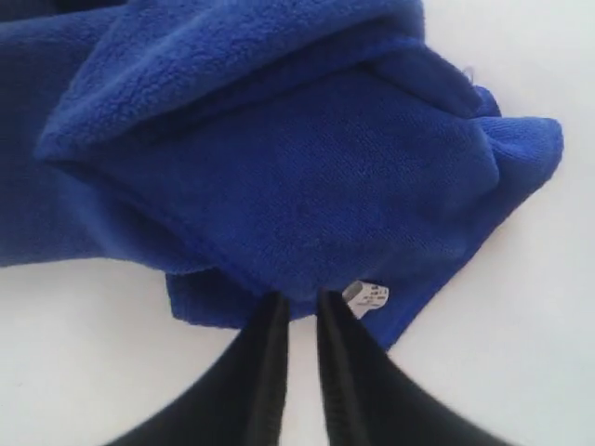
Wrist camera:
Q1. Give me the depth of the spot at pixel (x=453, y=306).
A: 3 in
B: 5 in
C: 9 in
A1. C: 9 in

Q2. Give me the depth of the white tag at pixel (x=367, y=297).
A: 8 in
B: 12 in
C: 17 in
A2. A: 8 in

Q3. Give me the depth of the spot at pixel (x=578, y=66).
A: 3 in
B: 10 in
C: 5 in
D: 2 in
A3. B: 10 in

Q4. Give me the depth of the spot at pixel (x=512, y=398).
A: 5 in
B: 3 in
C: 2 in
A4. B: 3 in

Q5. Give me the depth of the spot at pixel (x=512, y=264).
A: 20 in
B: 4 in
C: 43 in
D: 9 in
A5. D: 9 in

